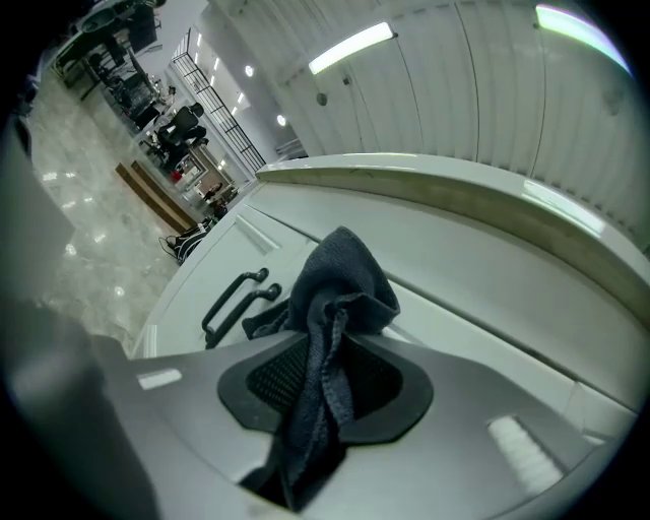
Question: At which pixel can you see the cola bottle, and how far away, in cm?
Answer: I can't find the cola bottle in this picture.

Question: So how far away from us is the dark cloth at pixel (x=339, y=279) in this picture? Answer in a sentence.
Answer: The distance between the lens and the dark cloth at pixel (x=339, y=279) is 10.4 cm.

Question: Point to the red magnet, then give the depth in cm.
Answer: I don't see the red magnet anywhere in the frame.

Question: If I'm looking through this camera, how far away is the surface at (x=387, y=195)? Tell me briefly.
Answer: The scene depth at the surface at (x=387, y=195) is 16.7 cm.

